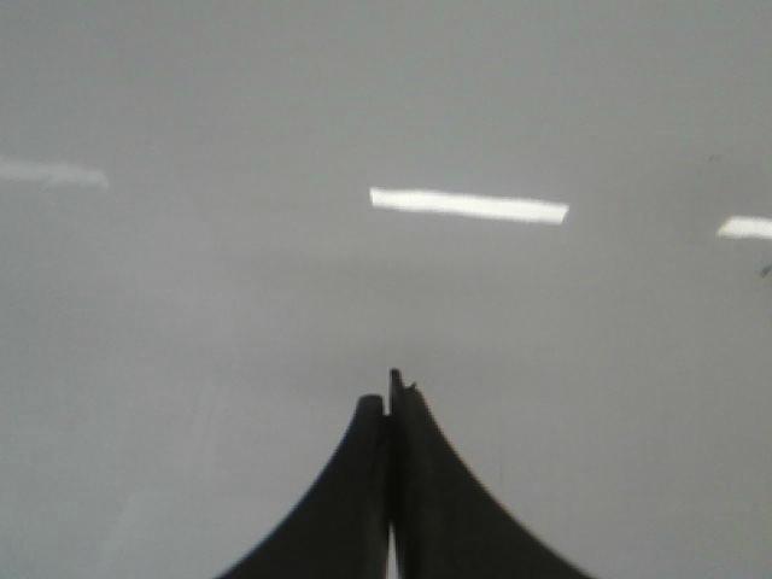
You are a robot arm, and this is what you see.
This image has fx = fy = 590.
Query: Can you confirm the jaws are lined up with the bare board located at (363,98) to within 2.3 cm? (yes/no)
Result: No
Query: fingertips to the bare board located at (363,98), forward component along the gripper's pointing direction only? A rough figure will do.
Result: 33 cm
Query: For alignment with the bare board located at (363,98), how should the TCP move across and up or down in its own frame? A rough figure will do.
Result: Left: 2 cm, then up: 4 cm
